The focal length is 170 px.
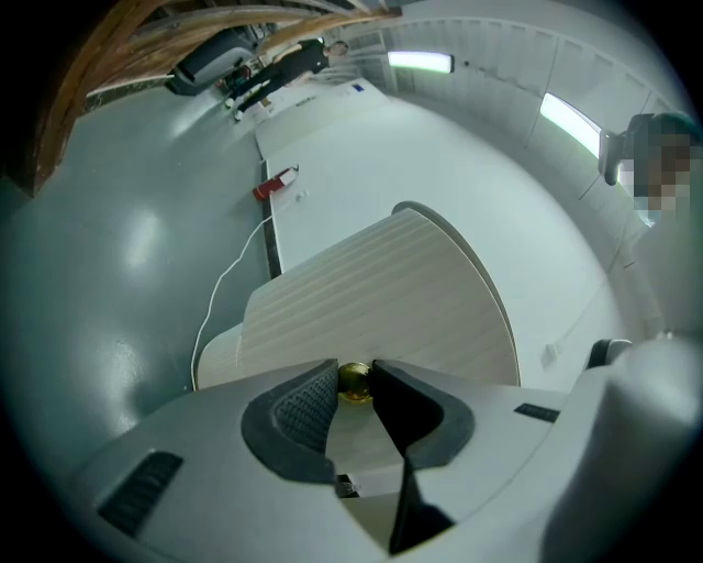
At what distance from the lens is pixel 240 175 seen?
111.7 cm

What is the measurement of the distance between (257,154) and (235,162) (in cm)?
81.6

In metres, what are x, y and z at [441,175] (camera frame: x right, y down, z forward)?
(0.616, -0.751, 0.978)

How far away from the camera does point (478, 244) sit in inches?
30.74

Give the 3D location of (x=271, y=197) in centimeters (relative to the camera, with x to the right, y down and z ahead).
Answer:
(-74.9, -76.6, 132.7)

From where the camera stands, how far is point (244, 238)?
3.023 ft

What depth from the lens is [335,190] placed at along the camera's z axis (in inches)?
45.49

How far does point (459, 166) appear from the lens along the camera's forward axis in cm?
96.7

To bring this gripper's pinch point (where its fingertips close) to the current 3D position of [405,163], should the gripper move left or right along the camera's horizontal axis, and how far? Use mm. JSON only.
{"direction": "right", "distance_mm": 391}

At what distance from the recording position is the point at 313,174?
1.290 meters

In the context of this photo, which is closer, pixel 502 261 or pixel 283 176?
pixel 502 261

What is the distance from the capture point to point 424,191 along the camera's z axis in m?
0.968

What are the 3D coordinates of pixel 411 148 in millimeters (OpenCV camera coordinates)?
(480, -1109, 1130)

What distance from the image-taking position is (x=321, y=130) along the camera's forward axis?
1581 mm

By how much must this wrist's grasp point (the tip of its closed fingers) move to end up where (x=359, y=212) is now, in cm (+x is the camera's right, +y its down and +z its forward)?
(2.9, -50.1, 92.3)

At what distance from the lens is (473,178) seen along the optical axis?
0.907m

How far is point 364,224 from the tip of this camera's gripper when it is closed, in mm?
973

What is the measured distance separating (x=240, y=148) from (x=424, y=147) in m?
1.807

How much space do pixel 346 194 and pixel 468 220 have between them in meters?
0.829

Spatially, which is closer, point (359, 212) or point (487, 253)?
point (487, 253)

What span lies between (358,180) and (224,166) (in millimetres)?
1060

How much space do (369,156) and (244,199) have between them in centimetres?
107.5

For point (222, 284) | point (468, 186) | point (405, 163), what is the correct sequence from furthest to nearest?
point (405, 163) > point (468, 186) > point (222, 284)

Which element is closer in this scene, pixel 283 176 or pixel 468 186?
pixel 468 186

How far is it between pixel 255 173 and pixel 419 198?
1.653 meters

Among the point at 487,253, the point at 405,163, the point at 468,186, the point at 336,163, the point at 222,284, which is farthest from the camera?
the point at 336,163
